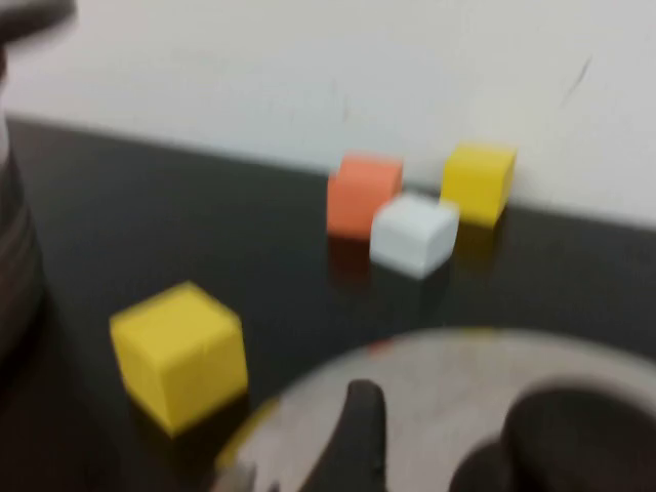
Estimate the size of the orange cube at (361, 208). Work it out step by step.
Actual size ≈ 5.0 cm
Edges: (358, 238), (368, 156)
Size in the image = √((368 - 358)² + (238 - 156)²) = 83 px
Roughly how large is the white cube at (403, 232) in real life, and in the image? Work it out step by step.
Actual size ≈ 4.6 cm
Edges: (372, 225), (453, 245)
Size in the image = √((453 - 372)² + (245 - 225)²) = 83 px
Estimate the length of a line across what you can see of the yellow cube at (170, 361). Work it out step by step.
Actual size ≈ 5.2 cm
Edges: (125, 385), (240, 327)
Size in the image = √((240 - 125)² + (385 - 327)²) = 129 px
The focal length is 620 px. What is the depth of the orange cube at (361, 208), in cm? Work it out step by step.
Distance from the camera = focal length · actual size / size in the image = 620 · 5.0 / 83 = 37.3 cm
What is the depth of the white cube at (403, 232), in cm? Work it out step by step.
Distance from the camera = focal length · actual size / size in the image = 620 · 4.6 / 83 = 34.4 cm
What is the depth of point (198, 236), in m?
0.359
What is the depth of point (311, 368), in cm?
26.2
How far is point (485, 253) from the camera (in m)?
0.345
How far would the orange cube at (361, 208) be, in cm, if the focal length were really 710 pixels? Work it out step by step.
Distance from the camera = focal length · actual size / size in the image = 710 · 5.0 / 83 = 42.8 cm
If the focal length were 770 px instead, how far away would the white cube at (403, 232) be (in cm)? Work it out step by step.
Distance from the camera = focal length · actual size / size in the image = 770 · 4.6 / 83 = 42.7 cm
